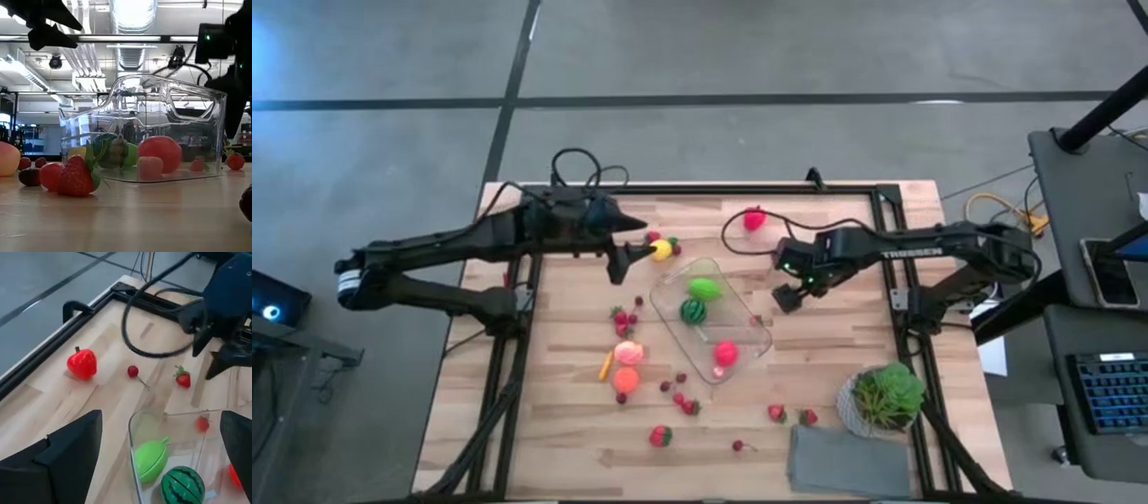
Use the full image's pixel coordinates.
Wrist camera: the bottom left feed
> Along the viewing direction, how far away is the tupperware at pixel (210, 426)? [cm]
Approximately 43.4 cm.
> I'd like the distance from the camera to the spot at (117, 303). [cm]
About 69.0 cm.
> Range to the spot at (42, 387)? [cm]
That's 44.8 cm.
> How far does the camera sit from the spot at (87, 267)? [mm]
Its depth is about 2747 mm.
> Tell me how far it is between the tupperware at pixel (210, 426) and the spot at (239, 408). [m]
It comes to 0.095 m.
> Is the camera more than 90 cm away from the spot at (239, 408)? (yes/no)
No.
